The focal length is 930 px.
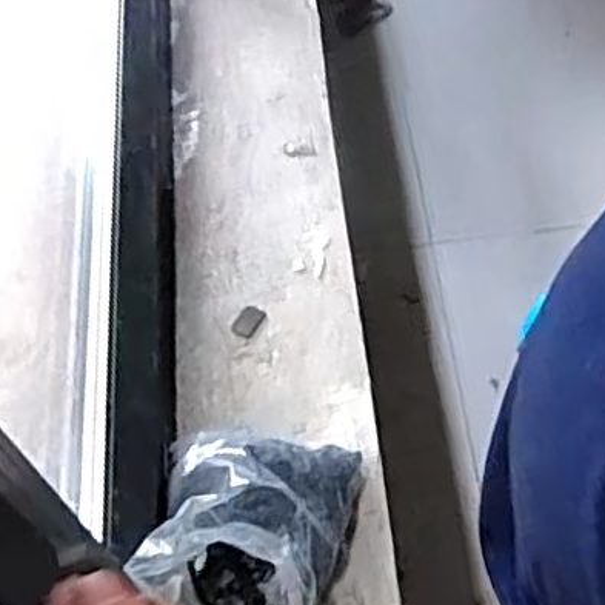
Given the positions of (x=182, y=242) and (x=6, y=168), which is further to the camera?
(x=6, y=168)

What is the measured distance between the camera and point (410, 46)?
83.24 inches

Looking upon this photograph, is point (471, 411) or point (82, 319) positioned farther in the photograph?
point (471, 411)

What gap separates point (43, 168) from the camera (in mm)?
2356

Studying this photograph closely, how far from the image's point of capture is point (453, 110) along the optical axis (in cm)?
212.7

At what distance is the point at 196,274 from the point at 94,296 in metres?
0.110

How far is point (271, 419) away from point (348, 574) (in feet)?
0.528

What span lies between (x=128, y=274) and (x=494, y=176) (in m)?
1.355

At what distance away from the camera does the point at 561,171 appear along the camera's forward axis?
6.894 feet

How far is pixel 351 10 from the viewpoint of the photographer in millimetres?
1985

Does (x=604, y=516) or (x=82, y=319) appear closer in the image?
(x=604, y=516)

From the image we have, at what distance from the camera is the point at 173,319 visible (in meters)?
0.939

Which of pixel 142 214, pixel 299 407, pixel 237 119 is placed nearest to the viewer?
pixel 299 407

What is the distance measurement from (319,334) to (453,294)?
2.533 ft

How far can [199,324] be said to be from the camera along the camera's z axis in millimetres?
942

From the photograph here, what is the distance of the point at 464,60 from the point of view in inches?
83.98

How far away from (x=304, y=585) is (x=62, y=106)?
197.1 cm

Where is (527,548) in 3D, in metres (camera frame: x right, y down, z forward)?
(0.104, 0.114, 0.432)

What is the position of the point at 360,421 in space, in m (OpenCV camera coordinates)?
(0.055, 0.111, 0.877)

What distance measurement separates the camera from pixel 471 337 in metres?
1.623

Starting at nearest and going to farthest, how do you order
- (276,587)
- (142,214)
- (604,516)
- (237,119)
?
(604,516)
(276,587)
(142,214)
(237,119)

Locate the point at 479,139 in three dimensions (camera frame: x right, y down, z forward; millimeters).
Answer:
(408, -376, 2124)

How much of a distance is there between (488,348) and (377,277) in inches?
9.22
